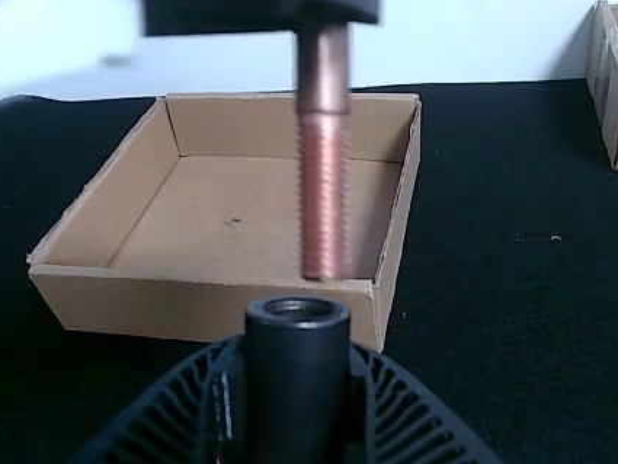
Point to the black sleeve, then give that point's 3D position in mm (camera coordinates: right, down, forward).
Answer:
(295, 394), at (-2, 29, 115)

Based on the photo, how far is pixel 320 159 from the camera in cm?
11.5

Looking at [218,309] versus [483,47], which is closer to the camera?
[218,309]

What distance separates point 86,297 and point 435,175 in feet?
0.658

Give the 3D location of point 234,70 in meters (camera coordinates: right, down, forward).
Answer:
(-0.053, -0.116, 0.478)

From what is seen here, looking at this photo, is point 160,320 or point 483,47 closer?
point 160,320

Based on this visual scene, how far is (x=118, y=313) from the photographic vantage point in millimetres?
297

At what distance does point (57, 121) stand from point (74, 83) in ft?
0.114

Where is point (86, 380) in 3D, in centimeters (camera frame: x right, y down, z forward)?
(-9.8, 6.6, 29.3)

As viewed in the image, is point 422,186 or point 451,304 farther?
point 422,186

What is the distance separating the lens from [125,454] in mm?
94

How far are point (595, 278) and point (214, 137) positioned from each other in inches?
9.11

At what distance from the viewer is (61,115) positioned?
492mm

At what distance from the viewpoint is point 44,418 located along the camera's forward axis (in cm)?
27.9

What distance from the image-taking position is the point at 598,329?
27.5 cm

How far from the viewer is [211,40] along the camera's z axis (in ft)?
1.523

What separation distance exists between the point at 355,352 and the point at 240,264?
212 mm

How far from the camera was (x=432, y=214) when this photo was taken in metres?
0.350
